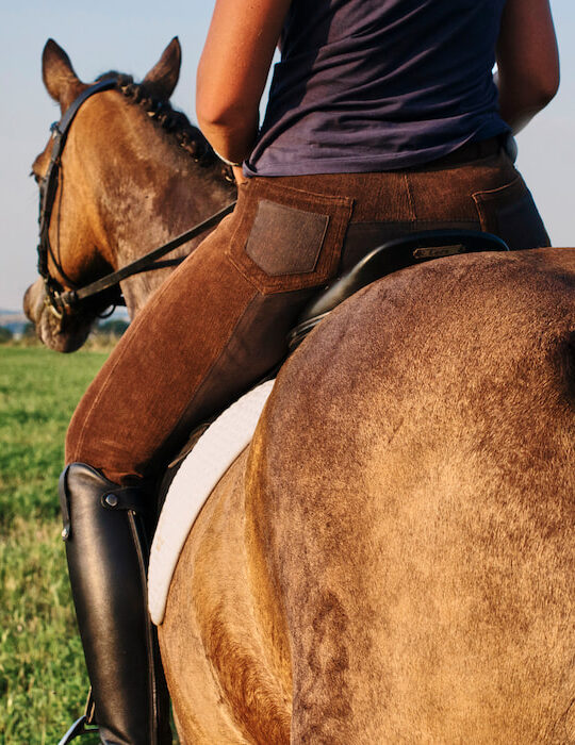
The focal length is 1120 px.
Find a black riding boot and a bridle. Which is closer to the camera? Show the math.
Black riding boot: at (115, 606), depth ≈ 162.0 cm
Bridle: at (47, 252), depth ≈ 229.1 cm
Comparison: 162.0 < 229.1
Answer: black riding boot
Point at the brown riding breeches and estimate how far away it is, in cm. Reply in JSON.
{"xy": [266, 296], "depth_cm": 143.9}
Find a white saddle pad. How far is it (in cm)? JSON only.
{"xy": [199, 489], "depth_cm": 147.7}
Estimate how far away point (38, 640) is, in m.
2.917
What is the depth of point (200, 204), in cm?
203.3
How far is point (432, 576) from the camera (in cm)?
111.9
